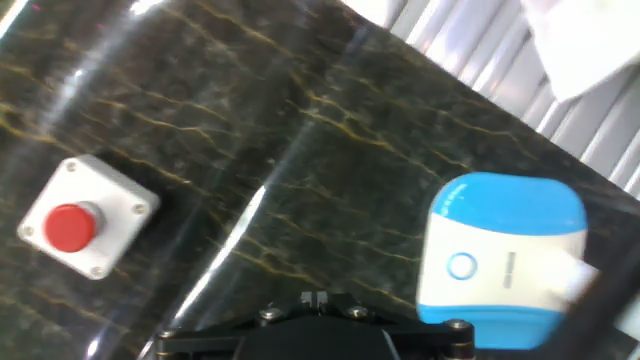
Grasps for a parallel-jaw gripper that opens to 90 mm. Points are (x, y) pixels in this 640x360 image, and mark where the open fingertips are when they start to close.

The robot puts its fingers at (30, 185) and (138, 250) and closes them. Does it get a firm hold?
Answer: Yes

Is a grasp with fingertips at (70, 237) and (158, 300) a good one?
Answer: No

